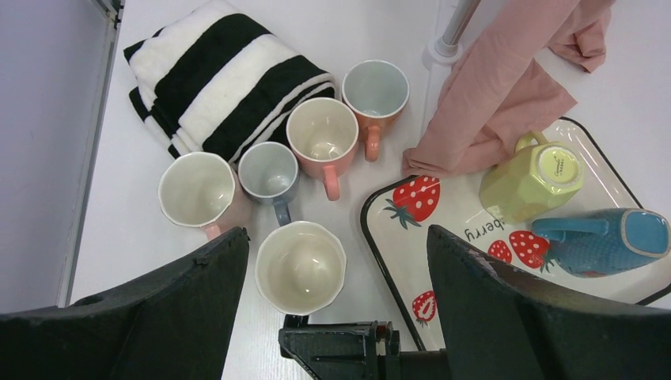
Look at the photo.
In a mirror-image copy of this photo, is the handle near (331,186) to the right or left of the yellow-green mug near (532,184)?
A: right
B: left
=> A
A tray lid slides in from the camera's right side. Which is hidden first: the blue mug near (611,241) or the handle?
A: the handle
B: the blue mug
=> B
